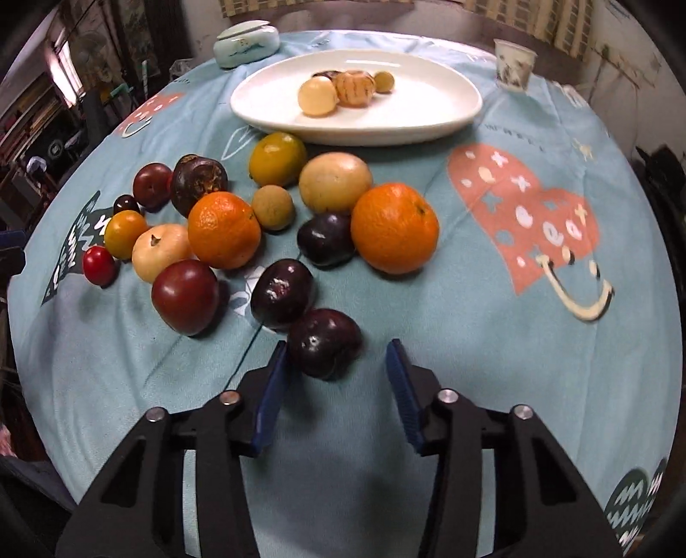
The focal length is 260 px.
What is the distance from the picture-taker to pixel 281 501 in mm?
90

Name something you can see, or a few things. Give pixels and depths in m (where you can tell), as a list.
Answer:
- paper cup [515,64]
- pale green lidded jar [245,43]
- white plate [386,133]: 0.152 m

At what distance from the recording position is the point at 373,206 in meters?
0.121

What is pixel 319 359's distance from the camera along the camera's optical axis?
107 millimetres

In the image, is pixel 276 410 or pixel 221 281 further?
pixel 221 281

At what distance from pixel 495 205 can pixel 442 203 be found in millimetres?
43

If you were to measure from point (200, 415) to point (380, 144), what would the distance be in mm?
186

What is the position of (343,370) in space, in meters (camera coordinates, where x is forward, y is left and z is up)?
(0.121, -0.002, -0.043)

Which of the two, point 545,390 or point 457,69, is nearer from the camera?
point 545,390

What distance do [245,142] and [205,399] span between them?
8.37 inches

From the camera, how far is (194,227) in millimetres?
121

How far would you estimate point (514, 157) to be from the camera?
0.182 m

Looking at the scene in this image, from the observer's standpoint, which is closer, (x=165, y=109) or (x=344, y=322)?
(x=344, y=322)

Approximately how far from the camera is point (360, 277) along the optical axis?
143 mm

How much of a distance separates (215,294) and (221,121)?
220 mm

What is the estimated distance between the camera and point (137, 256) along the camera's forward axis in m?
0.127

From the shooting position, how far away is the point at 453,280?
5.44 inches

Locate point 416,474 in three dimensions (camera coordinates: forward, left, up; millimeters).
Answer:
(94, -36, -90)
